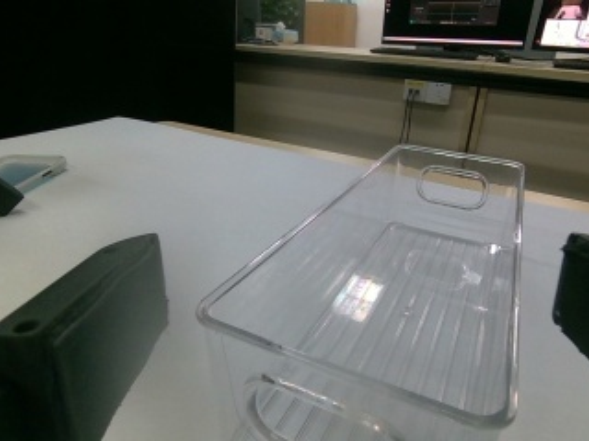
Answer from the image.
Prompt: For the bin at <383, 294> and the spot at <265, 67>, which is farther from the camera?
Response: spot at <265, 67>

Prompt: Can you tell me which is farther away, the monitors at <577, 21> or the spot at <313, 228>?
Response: monitors at <577, 21>

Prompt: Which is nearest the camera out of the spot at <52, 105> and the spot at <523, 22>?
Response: spot at <52, 105>

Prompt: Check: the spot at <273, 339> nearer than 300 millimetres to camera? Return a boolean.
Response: true

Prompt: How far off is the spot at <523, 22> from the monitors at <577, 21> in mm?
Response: 182

